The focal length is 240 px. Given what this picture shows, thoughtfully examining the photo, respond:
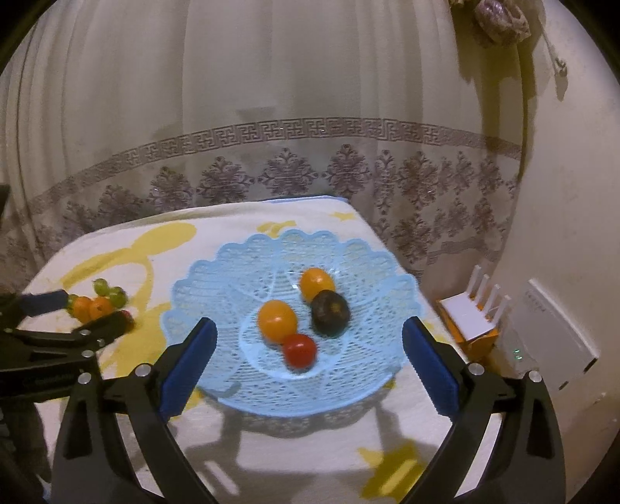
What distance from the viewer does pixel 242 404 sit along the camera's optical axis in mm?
115

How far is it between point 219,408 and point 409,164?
0.597 metres

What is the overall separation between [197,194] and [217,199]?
0.179 feet

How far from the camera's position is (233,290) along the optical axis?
0.249m

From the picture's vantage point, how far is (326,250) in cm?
27.6

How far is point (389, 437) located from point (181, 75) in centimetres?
68.9

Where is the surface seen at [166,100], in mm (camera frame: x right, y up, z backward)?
(-329, 360, -397)

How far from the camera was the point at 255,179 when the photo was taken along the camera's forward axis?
0.561m

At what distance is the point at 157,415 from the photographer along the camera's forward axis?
4.7 centimetres

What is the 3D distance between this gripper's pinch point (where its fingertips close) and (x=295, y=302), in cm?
12.6

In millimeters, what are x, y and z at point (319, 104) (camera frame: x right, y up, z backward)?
(26, 346, -475)

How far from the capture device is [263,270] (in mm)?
274

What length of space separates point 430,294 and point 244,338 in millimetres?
844

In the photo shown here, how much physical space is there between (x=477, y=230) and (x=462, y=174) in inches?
10.22

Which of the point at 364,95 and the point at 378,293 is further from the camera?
the point at 364,95

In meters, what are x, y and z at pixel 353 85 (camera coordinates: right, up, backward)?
(0.110, 0.404, -0.457)

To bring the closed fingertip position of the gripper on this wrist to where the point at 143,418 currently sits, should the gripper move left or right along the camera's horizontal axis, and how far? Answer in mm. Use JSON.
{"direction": "left", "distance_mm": 48}

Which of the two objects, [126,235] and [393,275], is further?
[126,235]

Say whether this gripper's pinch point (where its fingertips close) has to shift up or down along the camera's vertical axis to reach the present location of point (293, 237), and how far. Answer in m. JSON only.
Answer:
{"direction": "up", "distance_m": 0.057}

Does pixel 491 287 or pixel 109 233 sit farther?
pixel 491 287

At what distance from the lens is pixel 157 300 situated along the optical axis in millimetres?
268

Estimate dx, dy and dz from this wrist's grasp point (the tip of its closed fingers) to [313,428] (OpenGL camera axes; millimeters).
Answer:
(3, -89, -9)

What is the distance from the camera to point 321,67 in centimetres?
42.6

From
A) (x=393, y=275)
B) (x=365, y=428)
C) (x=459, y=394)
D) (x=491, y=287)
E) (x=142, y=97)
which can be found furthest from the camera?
(x=491, y=287)

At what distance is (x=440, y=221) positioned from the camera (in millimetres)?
693

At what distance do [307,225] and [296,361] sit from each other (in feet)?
0.830

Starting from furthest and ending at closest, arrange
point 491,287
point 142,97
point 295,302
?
point 491,287 > point 142,97 > point 295,302
